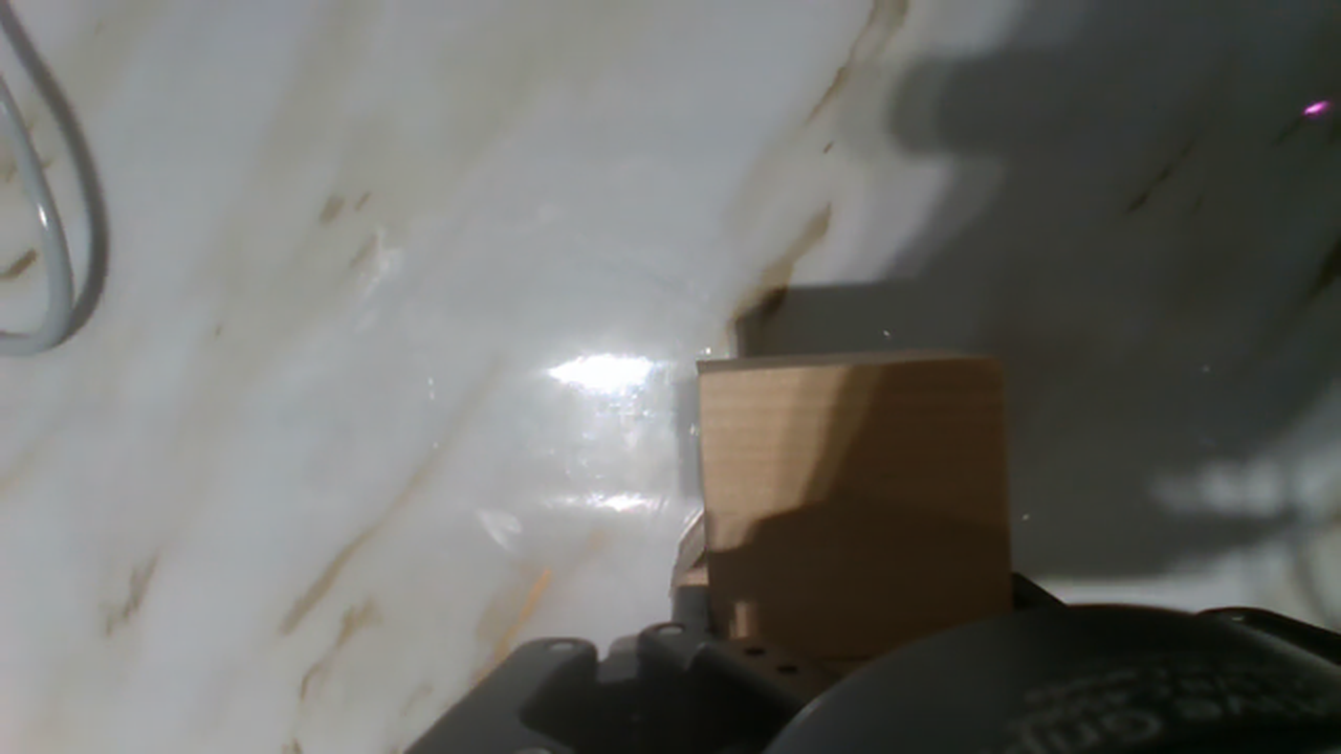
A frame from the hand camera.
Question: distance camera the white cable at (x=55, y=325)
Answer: 12.1 inches

